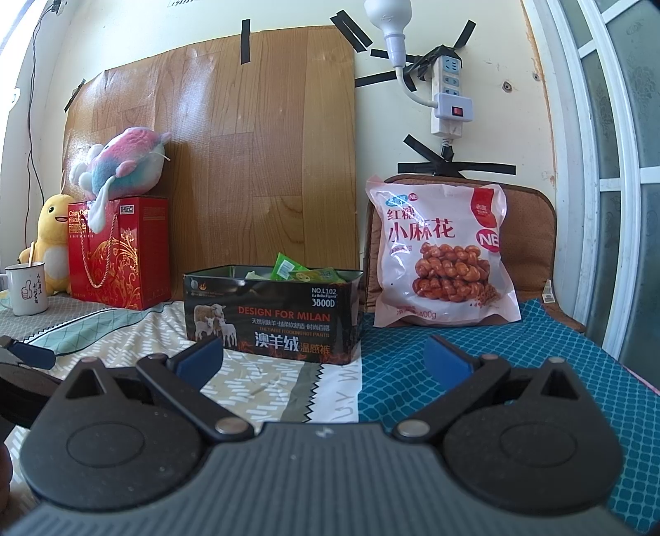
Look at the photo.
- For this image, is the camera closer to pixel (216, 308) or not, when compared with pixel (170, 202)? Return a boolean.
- true
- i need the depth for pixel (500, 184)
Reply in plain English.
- It's about 463 mm away.
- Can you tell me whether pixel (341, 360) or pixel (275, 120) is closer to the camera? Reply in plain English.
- pixel (341, 360)
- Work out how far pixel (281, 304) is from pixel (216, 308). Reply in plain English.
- Somewhere around 78 mm.
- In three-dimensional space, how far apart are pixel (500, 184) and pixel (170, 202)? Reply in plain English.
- About 607 mm.
